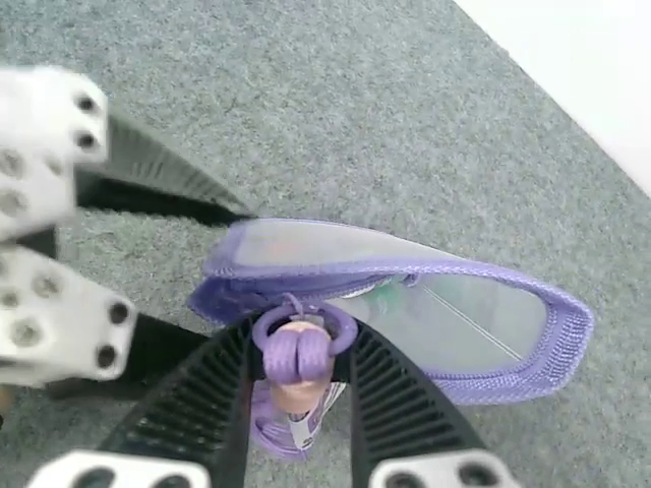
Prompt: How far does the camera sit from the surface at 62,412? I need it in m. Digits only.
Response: 0.264

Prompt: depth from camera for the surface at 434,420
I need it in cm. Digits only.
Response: 8.8

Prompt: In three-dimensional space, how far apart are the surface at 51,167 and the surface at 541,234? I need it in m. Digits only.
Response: 0.367

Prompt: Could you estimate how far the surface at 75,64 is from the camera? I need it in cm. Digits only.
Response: 34.6

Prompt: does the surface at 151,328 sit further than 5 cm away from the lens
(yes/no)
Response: yes

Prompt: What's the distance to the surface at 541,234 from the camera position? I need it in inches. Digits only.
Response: 15.2

